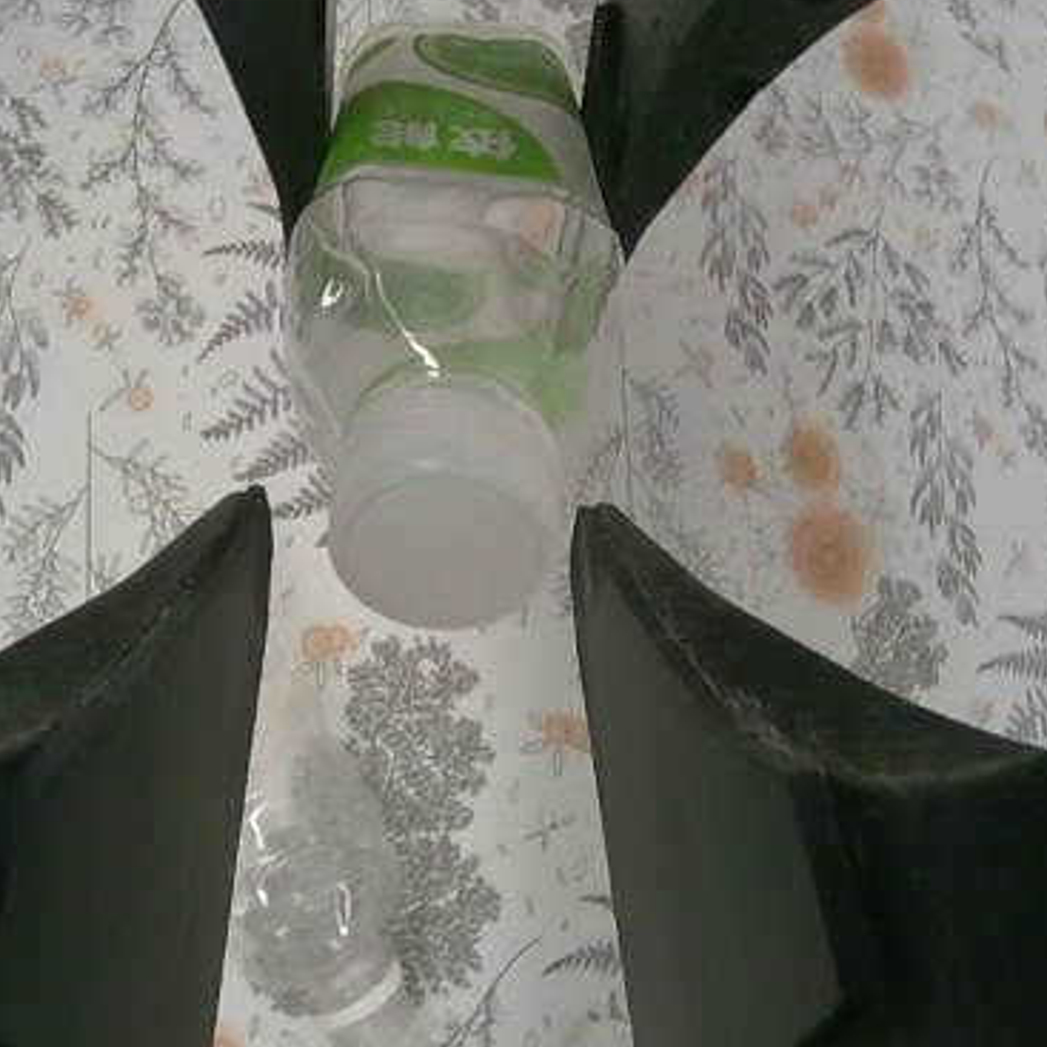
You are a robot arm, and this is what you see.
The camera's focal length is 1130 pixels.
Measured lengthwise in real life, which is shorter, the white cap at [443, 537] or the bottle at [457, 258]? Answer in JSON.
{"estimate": "white cap"}
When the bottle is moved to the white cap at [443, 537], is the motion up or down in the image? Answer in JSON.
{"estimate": "down"}
